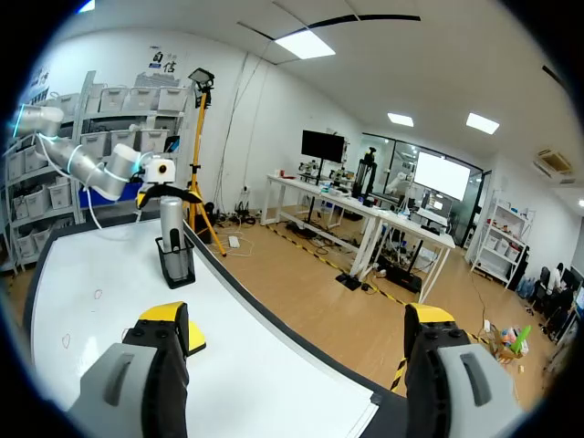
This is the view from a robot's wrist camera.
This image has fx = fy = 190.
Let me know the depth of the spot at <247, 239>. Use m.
2.29

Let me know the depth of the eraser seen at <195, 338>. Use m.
0.24

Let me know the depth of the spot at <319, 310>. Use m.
1.42

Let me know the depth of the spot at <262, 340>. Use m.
0.30

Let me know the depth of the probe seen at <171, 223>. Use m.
0.33

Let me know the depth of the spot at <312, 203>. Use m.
2.88

